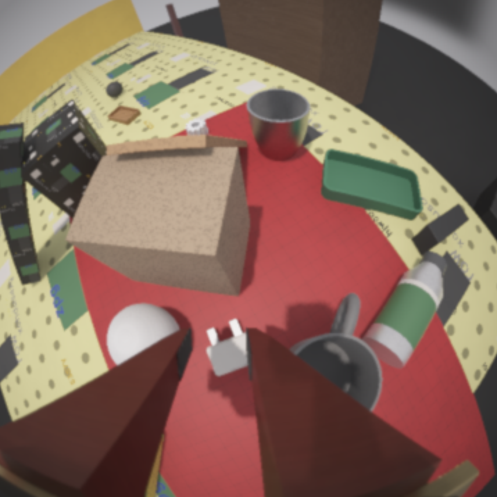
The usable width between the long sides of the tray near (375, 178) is 5.9 cm.
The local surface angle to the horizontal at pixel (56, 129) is 0°.
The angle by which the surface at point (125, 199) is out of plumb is 90°.
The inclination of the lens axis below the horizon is 67°.
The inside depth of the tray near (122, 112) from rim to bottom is 0.8 cm.
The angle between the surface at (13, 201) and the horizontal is 90°.
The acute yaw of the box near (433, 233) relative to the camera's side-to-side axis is 25°.
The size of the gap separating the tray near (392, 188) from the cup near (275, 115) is 3.0 cm.
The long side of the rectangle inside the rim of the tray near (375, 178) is 11.9 cm.
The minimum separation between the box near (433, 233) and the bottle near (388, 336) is 1.1 cm.
